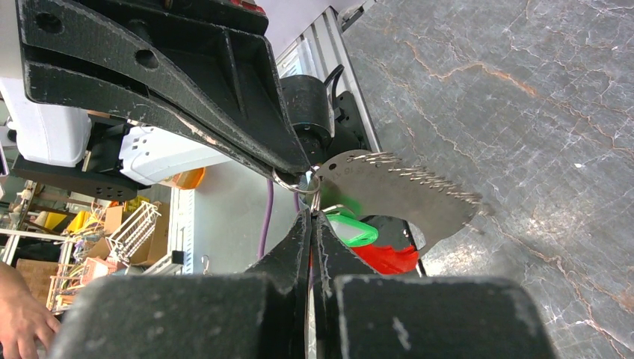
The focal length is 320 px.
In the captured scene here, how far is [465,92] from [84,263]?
2.993 m

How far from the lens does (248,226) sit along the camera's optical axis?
1.857 ft

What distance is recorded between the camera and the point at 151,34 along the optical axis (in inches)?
5.58

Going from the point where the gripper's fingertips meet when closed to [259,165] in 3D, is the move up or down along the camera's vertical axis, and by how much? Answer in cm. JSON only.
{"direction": "up", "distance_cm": 2.4}

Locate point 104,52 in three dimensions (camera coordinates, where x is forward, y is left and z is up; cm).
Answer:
(12.4, 8.1, 4.9)

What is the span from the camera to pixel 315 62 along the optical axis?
0.570 meters

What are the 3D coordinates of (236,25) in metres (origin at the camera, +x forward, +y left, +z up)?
(0.162, 0.040, 0.078)

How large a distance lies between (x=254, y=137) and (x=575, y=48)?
321mm

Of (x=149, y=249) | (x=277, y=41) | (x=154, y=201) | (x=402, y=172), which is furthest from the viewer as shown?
(x=154, y=201)

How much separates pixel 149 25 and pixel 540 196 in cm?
31.4

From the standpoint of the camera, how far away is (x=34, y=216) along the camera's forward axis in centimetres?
328.1

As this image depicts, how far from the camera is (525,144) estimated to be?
0.300 metres

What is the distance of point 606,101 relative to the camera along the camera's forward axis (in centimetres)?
26.7

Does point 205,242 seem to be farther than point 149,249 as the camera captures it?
No

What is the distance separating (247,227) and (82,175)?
0.264 metres

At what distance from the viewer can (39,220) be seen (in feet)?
10.741

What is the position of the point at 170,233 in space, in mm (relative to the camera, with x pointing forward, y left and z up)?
(776, 350, -128)

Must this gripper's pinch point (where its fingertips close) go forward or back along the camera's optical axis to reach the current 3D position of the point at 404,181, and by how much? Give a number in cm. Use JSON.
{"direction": "forward", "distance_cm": 2.7}

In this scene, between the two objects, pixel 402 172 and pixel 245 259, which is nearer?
pixel 402 172

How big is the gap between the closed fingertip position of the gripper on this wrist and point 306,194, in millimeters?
15

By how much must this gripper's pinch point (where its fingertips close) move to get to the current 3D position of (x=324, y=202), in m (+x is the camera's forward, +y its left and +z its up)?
(0.019, -0.006, 0.005)

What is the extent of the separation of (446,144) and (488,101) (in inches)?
2.35

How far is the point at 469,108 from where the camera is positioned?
34.8 centimetres

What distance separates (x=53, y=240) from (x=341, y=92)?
12.032 ft

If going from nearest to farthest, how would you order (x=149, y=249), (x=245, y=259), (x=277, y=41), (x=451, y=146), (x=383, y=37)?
(x=451, y=146) → (x=383, y=37) → (x=245, y=259) → (x=277, y=41) → (x=149, y=249)

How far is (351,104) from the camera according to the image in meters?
0.464
